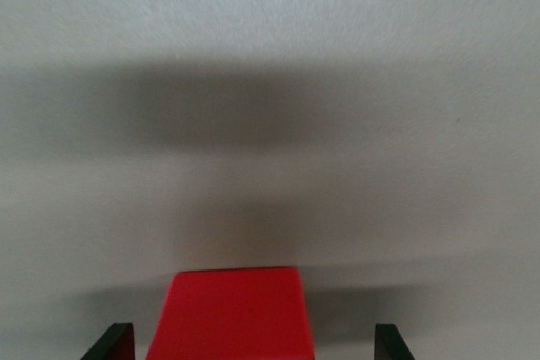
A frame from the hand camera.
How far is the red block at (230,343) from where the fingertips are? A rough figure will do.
approximately 2 inches
